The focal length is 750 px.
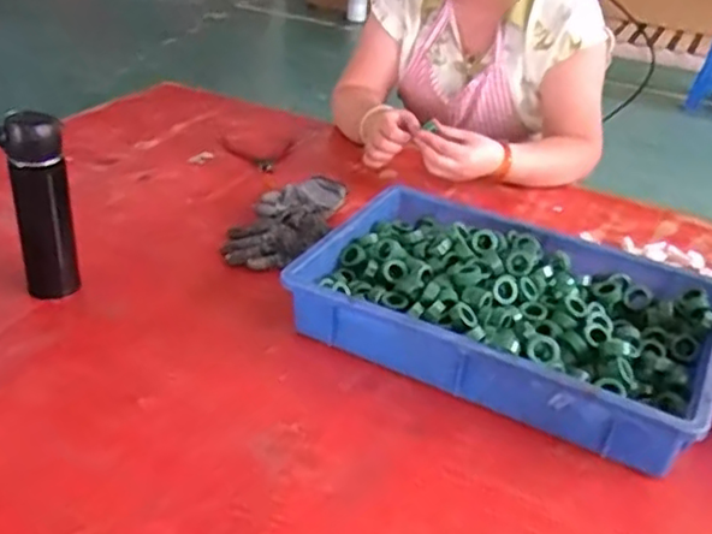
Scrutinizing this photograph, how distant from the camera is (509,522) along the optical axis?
0.642 m

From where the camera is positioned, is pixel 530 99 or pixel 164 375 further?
pixel 530 99

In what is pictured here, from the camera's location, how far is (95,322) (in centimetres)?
83.5

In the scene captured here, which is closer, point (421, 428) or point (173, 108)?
point (421, 428)

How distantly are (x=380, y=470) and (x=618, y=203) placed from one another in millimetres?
739

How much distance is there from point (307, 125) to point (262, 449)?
85.6cm

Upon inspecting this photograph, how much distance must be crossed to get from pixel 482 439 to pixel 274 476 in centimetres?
20.5

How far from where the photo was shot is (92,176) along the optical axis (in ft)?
3.834

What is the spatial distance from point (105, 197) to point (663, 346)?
77.3 centimetres

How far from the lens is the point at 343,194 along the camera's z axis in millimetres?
1130

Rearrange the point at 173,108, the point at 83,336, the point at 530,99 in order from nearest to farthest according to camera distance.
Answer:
1. the point at 83,336
2. the point at 530,99
3. the point at 173,108

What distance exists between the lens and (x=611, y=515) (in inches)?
26.13

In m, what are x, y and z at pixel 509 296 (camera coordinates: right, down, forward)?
(0.168, 0.032, 0.836)

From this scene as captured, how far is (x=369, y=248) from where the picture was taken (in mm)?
905

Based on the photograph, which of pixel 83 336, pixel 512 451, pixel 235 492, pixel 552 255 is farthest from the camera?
pixel 552 255

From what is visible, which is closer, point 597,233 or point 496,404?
point 496,404

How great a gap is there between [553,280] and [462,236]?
11.6 centimetres

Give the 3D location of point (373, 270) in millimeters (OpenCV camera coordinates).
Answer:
(20, 3, 875)

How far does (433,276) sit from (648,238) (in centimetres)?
41.9

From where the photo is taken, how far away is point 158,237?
3.230 feet

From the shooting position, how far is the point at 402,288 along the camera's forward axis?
2.763 ft

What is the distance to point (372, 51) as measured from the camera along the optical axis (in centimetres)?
137.2

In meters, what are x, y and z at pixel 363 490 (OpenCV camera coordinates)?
(0.007, 0.196, 0.659)
